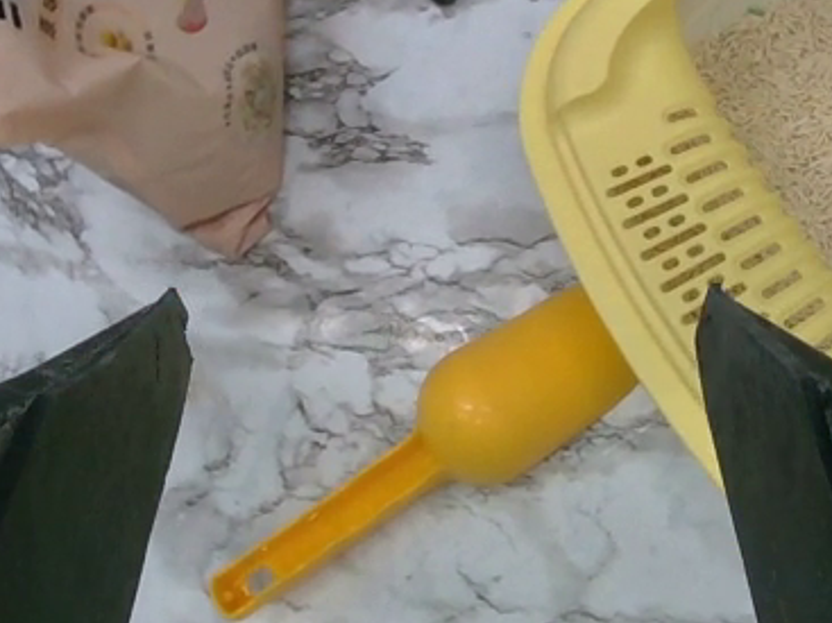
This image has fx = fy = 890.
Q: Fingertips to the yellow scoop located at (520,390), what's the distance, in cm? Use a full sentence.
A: Measured from the fingertips, the yellow scoop located at (520,390) is 23cm away.
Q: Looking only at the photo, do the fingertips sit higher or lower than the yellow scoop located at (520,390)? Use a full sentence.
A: The fingertips are higher in the photo.
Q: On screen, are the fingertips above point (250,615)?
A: Yes.
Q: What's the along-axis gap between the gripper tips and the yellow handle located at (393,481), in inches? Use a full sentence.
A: The approach depth from the fingertips to the yellow handle located at (393,481) is about 3in.
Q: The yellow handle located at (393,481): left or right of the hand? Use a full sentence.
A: Relative to my fingers, the yellow handle located at (393,481) is on my left.
